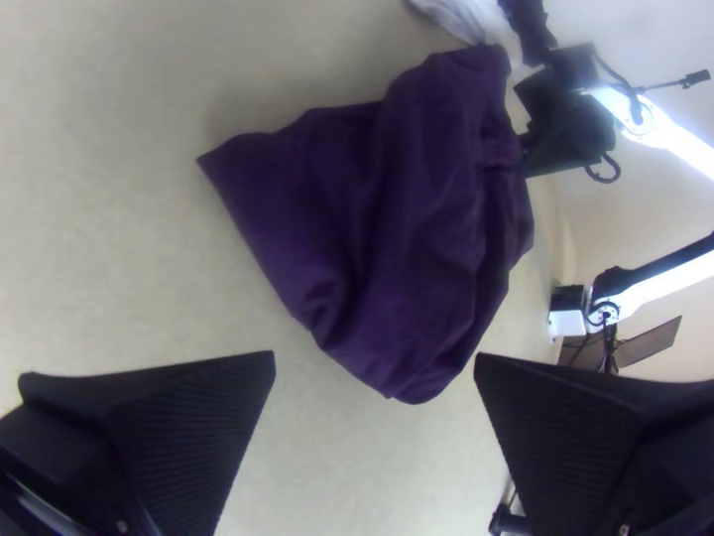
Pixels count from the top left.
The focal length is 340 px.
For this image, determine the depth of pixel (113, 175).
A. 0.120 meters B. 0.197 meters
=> A
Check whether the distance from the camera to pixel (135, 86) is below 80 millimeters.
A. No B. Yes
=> A
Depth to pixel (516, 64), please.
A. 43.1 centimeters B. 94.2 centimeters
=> A
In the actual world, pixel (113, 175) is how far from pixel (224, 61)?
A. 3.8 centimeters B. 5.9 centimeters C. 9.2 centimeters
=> C
